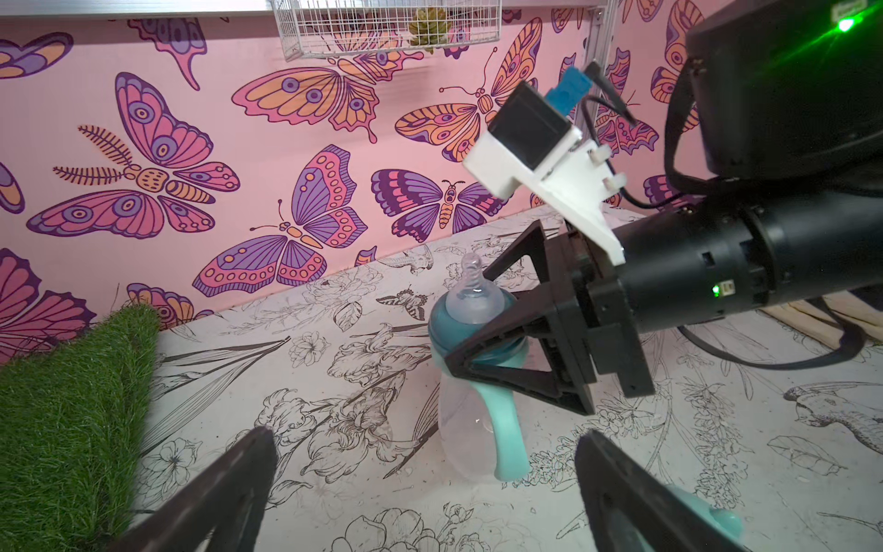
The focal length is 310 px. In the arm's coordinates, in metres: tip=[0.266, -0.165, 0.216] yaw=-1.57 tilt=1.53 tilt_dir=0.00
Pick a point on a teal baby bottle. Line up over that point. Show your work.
Teal baby bottle: pixel (461, 307)
Where the gripper would land: below the picture
Offset right in the picture ≈ 0.020 m
Offset up in the picture ≈ 0.107 m
Picture right, in the arm's axes = (cos(yaw), sin(yaw)) = (cos(-1.57), sin(-1.57)) = (0.001, -1.000)
Picture up, in the arm's axes = (-sin(yaw), cos(yaw)) = (1.000, 0.001)
Move = offset right × picture right + offset up × picture up = 0.020 × (0.001, -1.000) + 0.107 × (1.000, 0.001) = (0.107, -0.020) m
Target = tip + move = (0.266, -0.165) + (0.107, -0.020) = (0.373, -0.185) m
Distance to move = √(0.107² + (-0.020)²) = 0.109 m
Lined up before the move (within 0.02 m)? 0.109 ≥ 0.02, so no
